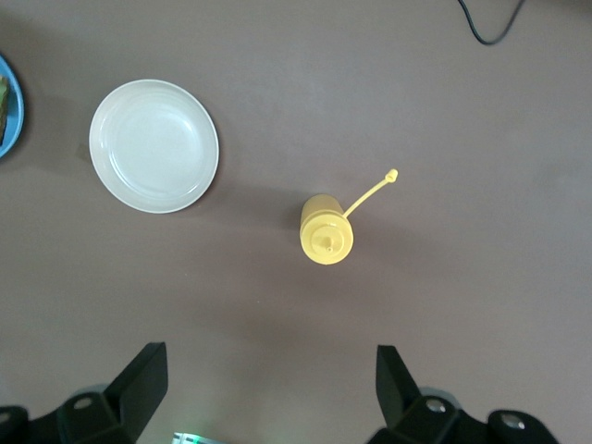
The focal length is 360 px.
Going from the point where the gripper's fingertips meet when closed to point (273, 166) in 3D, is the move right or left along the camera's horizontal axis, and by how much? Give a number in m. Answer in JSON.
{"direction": "left", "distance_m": 0.028}

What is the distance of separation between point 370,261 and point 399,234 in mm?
64

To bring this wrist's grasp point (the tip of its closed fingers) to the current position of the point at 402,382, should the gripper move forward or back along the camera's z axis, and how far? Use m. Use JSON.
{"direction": "back", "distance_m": 0.045}

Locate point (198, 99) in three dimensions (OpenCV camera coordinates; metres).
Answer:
(-0.153, -0.190, 0.546)

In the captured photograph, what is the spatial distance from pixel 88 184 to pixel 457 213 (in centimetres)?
60.1

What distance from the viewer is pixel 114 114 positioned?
54.3 centimetres

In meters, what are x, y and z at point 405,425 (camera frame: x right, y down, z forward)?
(0.029, 0.055, 0.096)

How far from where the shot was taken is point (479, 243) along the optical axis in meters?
0.586

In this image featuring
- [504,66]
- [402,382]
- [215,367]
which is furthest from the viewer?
[215,367]

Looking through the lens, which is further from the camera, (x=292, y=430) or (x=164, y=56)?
(x=292, y=430)

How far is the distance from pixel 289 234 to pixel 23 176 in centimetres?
44.4

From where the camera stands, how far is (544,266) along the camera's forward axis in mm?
592

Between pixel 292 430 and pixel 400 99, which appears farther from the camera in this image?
pixel 292 430

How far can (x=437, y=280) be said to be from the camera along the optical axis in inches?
23.69

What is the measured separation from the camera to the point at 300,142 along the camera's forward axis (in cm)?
55.7

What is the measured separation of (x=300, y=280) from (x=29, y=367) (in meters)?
0.531

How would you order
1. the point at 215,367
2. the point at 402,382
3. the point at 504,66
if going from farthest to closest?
the point at 215,367 > the point at 504,66 > the point at 402,382

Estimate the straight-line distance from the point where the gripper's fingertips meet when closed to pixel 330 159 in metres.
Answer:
0.433

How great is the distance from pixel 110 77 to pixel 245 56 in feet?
0.689

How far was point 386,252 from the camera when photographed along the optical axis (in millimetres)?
593

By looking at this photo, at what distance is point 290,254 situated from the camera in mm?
597

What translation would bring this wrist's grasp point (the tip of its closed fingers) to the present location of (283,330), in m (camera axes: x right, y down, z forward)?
(-0.015, 0.128, 0.464)

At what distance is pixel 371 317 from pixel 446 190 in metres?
0.248

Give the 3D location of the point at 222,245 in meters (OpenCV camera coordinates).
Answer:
(-0.126, 0.037, 0.596)

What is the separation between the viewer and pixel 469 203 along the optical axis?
0.571 meters

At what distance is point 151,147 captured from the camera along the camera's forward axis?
1.833ft

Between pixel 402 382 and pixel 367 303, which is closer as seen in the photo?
pixel 402 382
